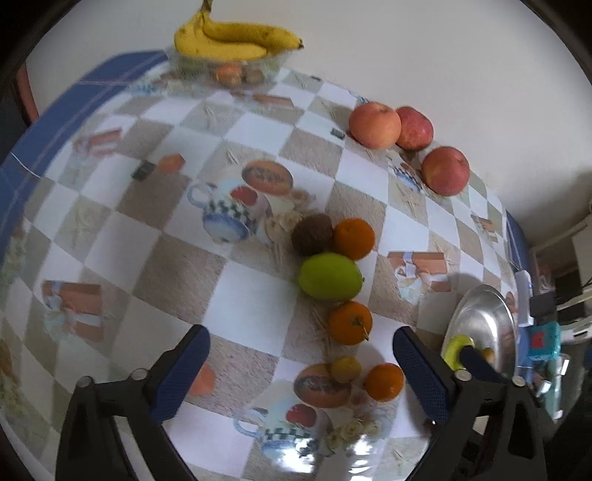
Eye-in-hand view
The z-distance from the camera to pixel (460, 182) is 25.2 cm.
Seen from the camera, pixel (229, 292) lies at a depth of 17.3 cm.
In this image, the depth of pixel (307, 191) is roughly 22.1 cm.
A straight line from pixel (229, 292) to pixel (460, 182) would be 32.6 cm long.
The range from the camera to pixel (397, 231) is 23.5 cm.
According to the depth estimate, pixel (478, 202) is 33.5 cm from the camera.
